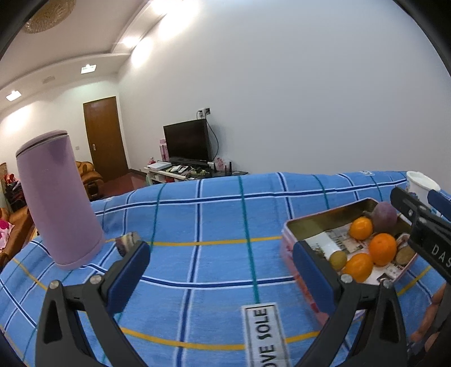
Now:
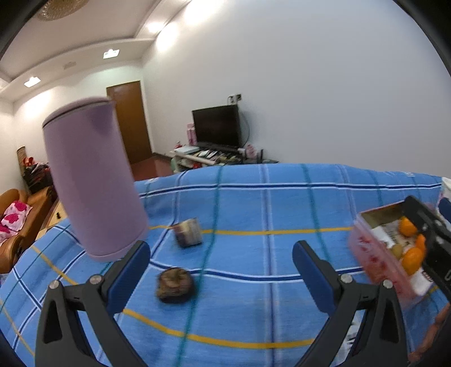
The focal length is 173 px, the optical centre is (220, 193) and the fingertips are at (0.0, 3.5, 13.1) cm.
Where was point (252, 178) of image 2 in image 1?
[189, 193]
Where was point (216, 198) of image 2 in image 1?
[156, 213]
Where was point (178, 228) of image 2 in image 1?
[119, 241]
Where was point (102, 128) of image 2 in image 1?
[59, 159]
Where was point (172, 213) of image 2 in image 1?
[122, 228]
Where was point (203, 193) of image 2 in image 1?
[145, 210]
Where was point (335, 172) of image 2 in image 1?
[274, 181]
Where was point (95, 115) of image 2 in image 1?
[53, 148]
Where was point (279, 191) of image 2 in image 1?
[212, 204]
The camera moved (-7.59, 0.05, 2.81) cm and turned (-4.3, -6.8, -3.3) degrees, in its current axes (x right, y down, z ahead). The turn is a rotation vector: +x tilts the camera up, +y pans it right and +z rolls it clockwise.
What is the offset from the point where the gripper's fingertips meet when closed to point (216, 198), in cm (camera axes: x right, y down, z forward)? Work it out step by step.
Match in image 1: (156, 213)
Lens distortion: too large to triangulate
Depth by eye ≈ 28.4 cm
Right of the camera = (x - centre x) · depth / focal length = (216 - 220) · 28.4 / 173 = -0.7 cm
Down from the camera = (y - centre y) · depth / focal length = (198 - 193) · 28.4 / 173 = 0.8 cm
Offset = (right, down, depth) - fingertips = (-0.7, 0.8, 28.4) - (0.0, 3.5, 13.1) = (-0.7, -2.7, 15.3) cm
If I closed now, would that point be between the fingertips? no
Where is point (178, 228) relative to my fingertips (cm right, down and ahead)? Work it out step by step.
Match in image 1: (119, 241)
Lens distortion: too large to triangulate
Depth by eye ≈ 22.3 cm
Right of the camera ≈ -5.7 cm
Down from the camera ≈ 4.8 cm
Offset = (right, down, depth) - fingertips = (-5.7, 4.8, 22.3) - (0.0, 3.5, 13.1) = (-5.7, 1.3, 9.2) cm
If I closed now, would that point be between the fingertips? no
